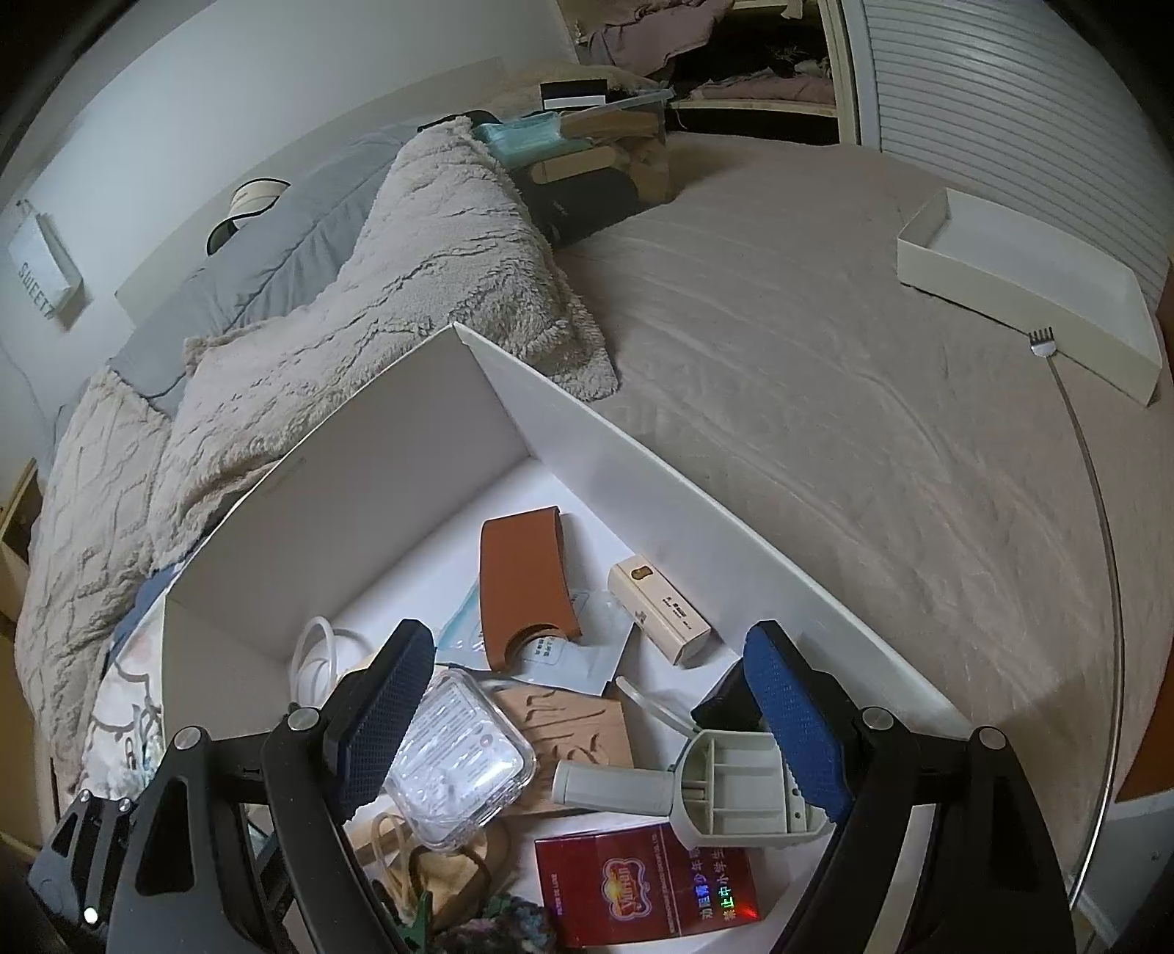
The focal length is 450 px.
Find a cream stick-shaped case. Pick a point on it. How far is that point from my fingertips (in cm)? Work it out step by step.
Where the fingertips would meet: at (595, 630), depth ≈ 12.9 cm
Cream stick-shaped case: at (660, 613), depth ≈ 20.1 cm
Ahead = object depth − fingertip depth = 20.1 − 12.9 = 7.2 cm
Right of the fingertips ≈ 3.0 cm
Down from the fingertips ≈ 1.3 cm
Straight-line distance = √(ahead² + right² + down²) = √(7.2² + 3.0² + 1.3²) = 7.9 cm
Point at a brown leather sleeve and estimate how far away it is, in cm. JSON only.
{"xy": [521, 580], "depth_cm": 22.4}
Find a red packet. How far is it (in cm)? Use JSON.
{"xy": [646, 888], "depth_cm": 13.2}
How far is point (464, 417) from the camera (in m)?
0.268
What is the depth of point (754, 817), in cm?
12.7
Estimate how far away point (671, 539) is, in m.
0.170
